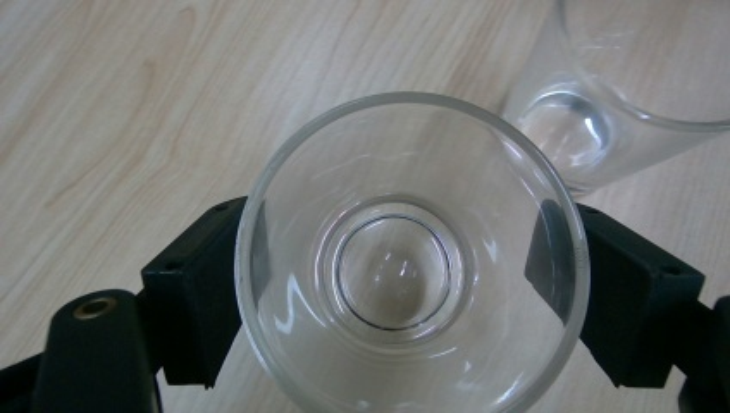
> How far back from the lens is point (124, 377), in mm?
51 millimeters
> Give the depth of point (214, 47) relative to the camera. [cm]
22.1 centimeters
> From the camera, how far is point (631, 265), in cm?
7.1 centimeters
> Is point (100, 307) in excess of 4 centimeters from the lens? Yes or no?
Yes
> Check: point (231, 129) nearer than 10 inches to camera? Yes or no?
Yes
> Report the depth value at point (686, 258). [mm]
177 millimeters
